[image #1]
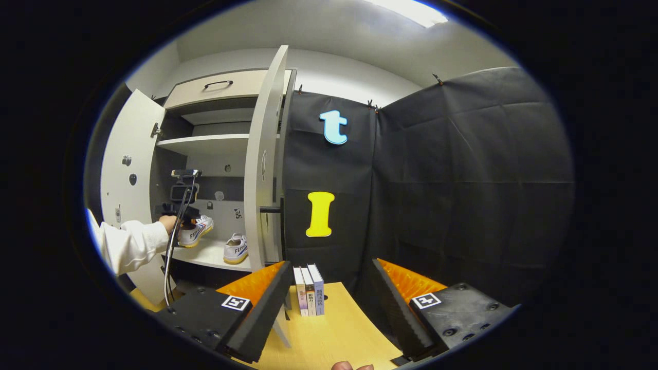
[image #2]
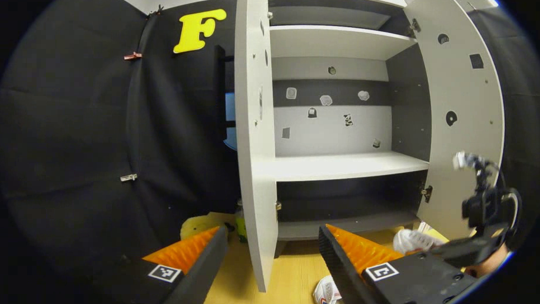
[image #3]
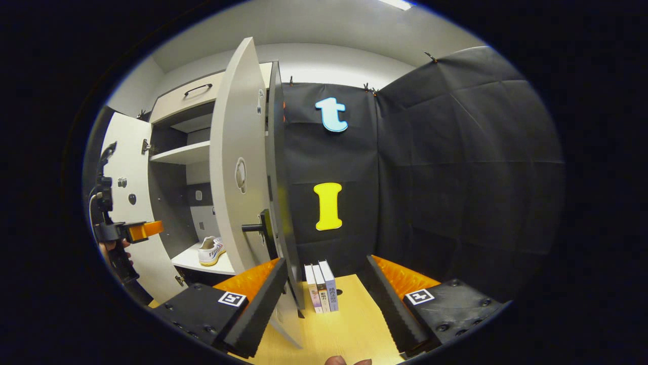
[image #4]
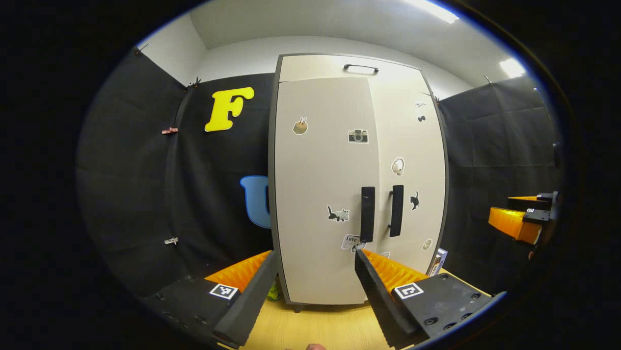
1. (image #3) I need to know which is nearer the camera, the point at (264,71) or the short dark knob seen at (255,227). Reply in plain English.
The short dark knob seen at (255,227) is closest.
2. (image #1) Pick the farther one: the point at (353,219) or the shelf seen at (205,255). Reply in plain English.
The point at (353,219), I'd say.
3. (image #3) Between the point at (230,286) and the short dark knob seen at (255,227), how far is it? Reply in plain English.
Just about 0.109 metres.
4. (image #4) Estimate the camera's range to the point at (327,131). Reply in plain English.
It's 0.384 metres away.
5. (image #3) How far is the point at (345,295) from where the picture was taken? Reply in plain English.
Maybe 0.646 metres.
